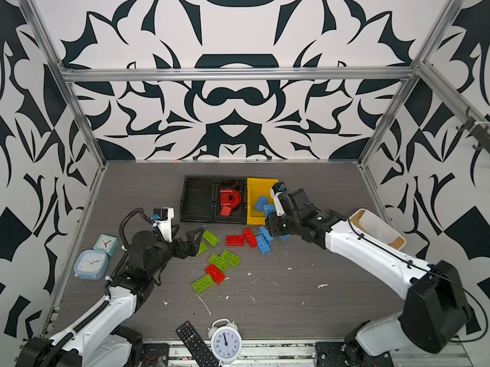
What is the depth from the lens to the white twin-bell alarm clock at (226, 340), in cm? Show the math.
True size: about 8.8 cm
Opposite edges: (210, 344), (241, 336)
Apparent size = sqrt((241 - 210)^2 + (344 - 336)^2) = 32 px
Focal length: about 280 px
Distance = focal length * true size / apparent size = 280 * 8.8 / 32 = 77.0 cm
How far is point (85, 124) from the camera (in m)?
1.105
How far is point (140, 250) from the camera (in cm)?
61.8
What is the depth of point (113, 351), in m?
0.589
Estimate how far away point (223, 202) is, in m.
1.083
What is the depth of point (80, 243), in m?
1.029
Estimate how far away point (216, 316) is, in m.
0.824
